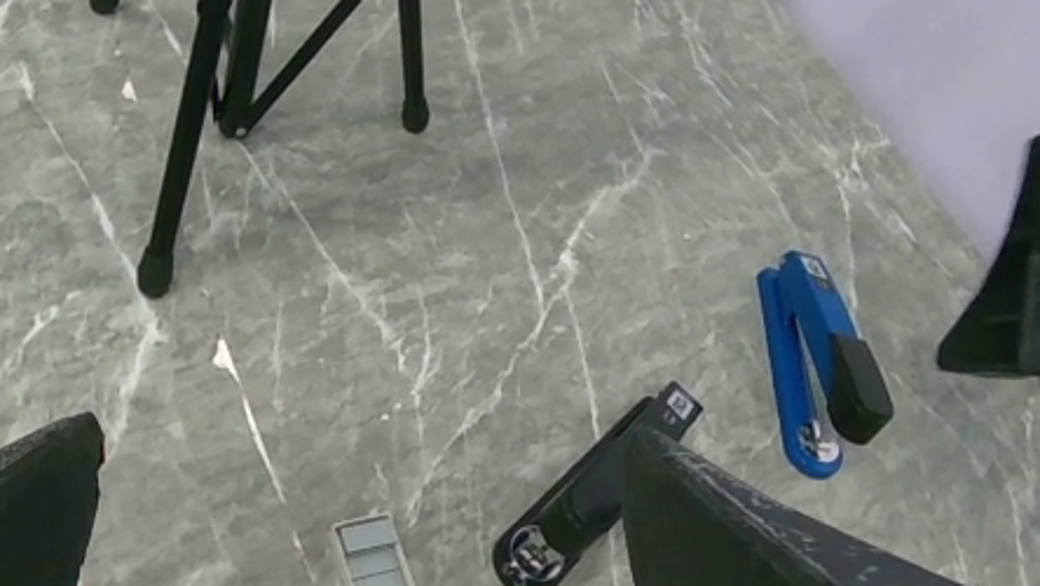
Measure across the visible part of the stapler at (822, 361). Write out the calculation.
Real size ≈ 6.0 cm
Opposite edges: (772, 370), (872, 353)
Size in the image = √((872 − 772)² + (370 − 353)²) = 101 px
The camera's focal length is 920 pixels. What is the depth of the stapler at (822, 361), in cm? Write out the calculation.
Distance = focal length × real size ÷ size in the image = 920 × 6.0 ÷ 101 = 54.7 cm
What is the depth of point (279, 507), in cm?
44.9
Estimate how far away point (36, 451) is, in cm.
12.6
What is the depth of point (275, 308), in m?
0.51
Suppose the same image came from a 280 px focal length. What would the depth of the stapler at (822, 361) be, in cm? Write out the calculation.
Distance = focal length × real size ÷ size in the image = 280 × 6.0 ÷ 101 = 16.6 cm
